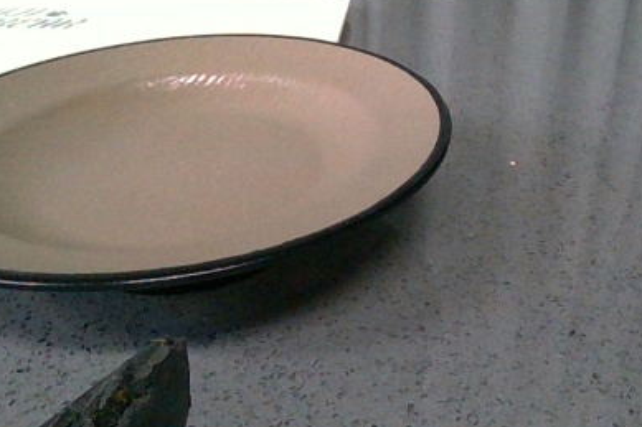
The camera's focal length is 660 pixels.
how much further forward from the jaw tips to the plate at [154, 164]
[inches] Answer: 7.6
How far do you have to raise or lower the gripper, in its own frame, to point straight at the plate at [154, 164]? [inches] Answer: 2.4 down
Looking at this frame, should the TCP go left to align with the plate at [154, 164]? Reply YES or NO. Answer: YES
